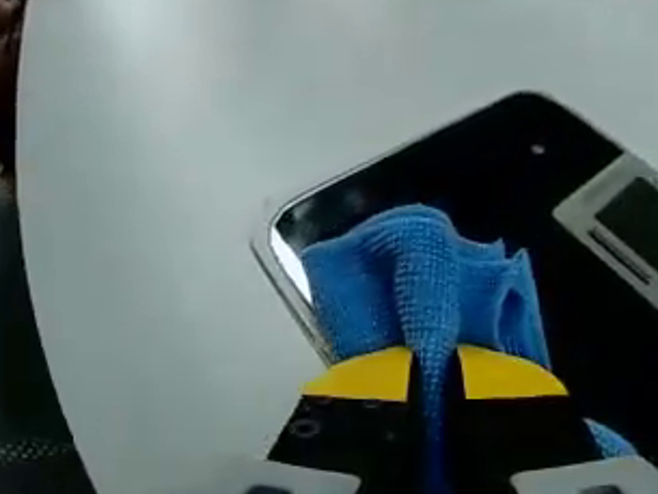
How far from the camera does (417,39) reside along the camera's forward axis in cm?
24.7

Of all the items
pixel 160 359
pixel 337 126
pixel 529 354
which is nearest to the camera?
pixel 529 354

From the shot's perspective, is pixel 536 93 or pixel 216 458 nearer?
pixel 216 458

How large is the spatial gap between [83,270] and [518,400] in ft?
0.524

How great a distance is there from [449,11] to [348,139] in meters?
0.150

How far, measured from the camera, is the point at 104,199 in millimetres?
186

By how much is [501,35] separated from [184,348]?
25.1cm

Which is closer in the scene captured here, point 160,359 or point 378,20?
point 160,359

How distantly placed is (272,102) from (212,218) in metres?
0.075

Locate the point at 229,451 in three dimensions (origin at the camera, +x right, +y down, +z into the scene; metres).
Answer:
(-0.031, 0.062, 0.126)

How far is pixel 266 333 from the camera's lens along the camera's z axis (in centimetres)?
14.8

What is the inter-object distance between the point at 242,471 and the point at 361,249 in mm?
78

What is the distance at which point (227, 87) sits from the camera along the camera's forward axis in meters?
0.228

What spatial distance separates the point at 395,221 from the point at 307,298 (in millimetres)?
44

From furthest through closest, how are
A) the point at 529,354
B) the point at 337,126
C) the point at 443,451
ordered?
the point at 337,126
the point at 529,354
the point at 443,451

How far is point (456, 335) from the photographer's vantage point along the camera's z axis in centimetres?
11.0

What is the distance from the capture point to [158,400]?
0.445 ft

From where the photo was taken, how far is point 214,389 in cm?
13.8

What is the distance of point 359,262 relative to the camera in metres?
0.132

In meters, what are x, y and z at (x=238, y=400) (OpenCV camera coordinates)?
(-0.029, 0.048, 0.135)

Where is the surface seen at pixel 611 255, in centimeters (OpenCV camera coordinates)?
(10.4, 0.8, 14.8)

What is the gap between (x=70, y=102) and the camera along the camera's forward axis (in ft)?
0.764

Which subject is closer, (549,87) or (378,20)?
(549,87)
